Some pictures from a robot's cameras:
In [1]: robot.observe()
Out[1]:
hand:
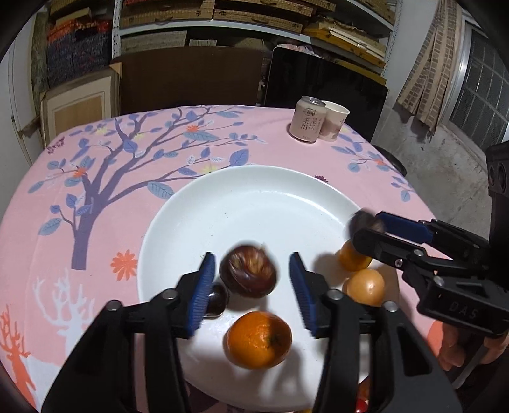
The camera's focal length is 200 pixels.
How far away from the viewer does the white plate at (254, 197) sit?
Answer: It's 23.4 cm away.
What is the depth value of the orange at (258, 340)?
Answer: Maybe 10.3 cm.
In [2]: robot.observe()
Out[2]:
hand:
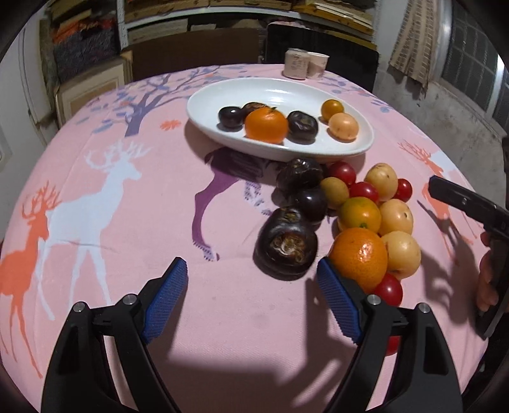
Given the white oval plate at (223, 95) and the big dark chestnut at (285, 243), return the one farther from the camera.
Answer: the white oval plate
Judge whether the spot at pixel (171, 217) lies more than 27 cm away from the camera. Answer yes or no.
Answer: No.
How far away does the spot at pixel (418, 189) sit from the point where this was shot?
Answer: About 19.9 cm from the camera.
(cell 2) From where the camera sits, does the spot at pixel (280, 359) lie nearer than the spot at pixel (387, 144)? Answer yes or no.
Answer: Yes.
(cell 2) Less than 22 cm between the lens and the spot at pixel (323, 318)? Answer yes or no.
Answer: Yes.
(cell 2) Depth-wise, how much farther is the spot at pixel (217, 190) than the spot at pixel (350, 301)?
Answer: About 10.4 cm.
